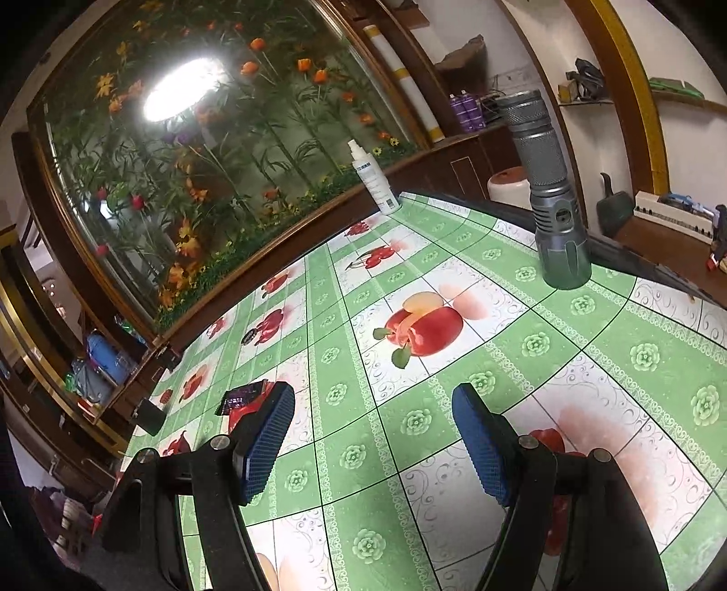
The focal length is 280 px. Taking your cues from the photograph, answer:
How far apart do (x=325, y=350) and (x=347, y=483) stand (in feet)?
0.522

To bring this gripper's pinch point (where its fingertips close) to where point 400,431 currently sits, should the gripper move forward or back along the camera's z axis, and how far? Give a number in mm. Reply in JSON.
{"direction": "forward", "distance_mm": 47}

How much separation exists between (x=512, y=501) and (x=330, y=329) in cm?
29.0

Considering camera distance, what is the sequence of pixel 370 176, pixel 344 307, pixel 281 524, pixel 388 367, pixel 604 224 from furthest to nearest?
pixel 604 224
pixel 370 176
pixel 344 307
pixel 388 367
pixel 281 524

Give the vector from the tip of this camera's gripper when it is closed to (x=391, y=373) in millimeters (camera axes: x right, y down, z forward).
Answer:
(16, 12, 94)

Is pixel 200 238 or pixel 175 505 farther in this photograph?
pixel 200 238

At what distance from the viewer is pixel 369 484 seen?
0.155 metres

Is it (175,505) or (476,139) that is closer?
(175,505)

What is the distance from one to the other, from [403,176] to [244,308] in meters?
0.977

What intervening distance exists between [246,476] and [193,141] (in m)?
1.437

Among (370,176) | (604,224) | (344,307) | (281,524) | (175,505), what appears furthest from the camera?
(604,224)

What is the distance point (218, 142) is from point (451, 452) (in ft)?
4.640

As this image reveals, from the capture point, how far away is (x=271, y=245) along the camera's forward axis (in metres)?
1.195

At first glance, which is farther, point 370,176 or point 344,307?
point 370,176

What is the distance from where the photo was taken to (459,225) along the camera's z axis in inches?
14.11

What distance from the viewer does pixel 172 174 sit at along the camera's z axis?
0.959 meters

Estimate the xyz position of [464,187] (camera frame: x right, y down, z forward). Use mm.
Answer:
(464, -628, 1241)

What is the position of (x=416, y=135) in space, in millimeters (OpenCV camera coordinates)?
(221, -866, 1153)

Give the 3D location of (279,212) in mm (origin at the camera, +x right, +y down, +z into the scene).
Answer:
(-432, -475, 1218)

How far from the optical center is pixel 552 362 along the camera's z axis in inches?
5.98

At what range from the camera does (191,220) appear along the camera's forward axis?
108.8 centimetres

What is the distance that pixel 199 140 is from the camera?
3.046ft

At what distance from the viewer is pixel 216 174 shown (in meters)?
1.041

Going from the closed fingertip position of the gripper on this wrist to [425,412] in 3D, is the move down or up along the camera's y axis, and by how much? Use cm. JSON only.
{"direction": "down", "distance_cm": 3.0}

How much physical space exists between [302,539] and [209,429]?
8.83 inches

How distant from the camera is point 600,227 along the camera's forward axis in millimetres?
874

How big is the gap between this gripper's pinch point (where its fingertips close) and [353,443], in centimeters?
8.4
